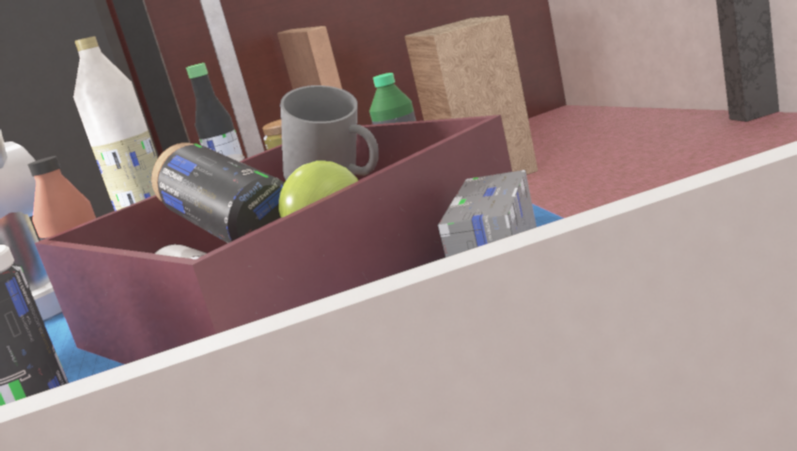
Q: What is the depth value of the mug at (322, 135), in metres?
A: Around 0.861m.
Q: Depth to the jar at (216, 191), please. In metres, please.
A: Somewhere near 0.729m.
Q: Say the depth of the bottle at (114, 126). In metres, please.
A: Its depth is about 1.163m.
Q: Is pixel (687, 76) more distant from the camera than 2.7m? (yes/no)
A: Yes.
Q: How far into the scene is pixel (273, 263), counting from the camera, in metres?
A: About 0.618m.
